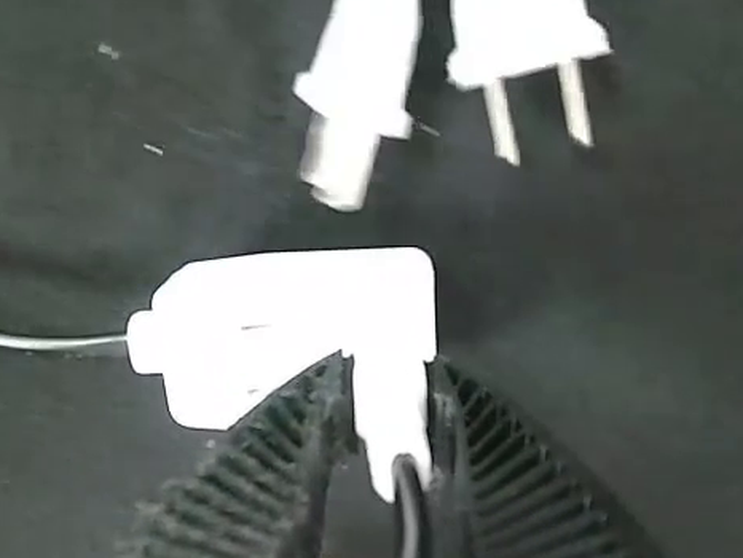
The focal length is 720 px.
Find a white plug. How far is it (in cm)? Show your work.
Position in the image: (356, 82)
Edges: (315, 51), (411, 65)
Apparent span = √((411 - 315)² + (65 - 51)²) = 97 px
Physical span ≈ 1.8 cm
Depth = focal length × physical span / apparent span = 720 × 1.8 / 97 = 13.4 cm
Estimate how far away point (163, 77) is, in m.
0.135
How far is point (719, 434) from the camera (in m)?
0.165
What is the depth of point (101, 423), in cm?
16.8
